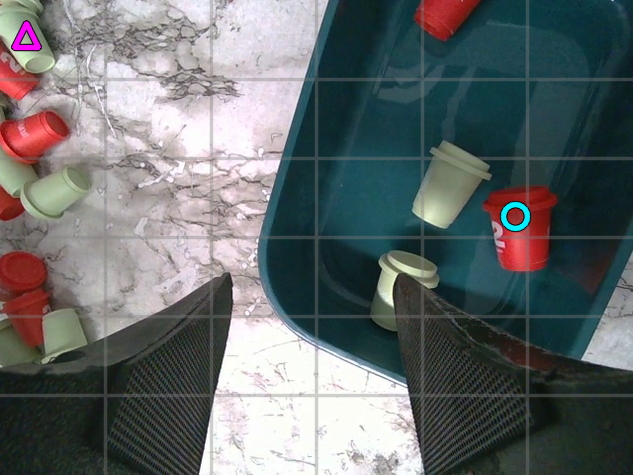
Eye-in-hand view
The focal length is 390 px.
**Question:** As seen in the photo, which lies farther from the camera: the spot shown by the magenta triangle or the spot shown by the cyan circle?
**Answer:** The spot shown by the magenta triangle.

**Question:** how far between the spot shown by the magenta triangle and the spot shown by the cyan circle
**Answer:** 38 cm.

